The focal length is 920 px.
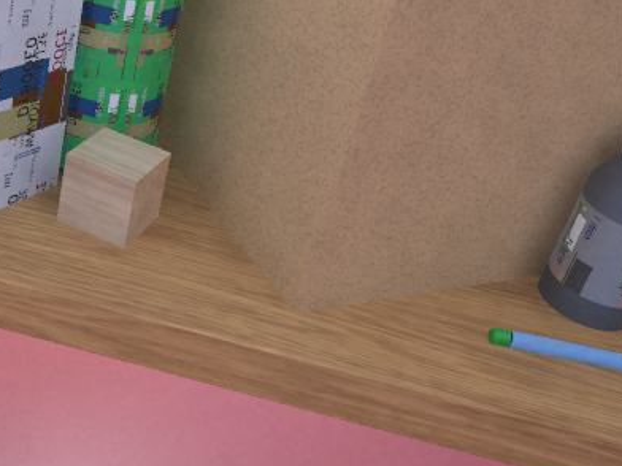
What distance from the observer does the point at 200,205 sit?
0.491 meters

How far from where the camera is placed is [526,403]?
0.422 meters

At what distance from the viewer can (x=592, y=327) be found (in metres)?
0.491

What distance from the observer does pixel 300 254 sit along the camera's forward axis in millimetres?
424

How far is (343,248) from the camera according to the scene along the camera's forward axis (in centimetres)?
42.3

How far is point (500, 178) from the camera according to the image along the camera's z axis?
0.455 meters

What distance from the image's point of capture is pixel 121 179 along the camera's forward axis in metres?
0.420

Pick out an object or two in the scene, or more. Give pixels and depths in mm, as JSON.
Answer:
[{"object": "bottle", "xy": [621, 230], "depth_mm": 463}, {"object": "jar", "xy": [129, 10], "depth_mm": 429}]

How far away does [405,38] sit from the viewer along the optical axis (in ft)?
1.211
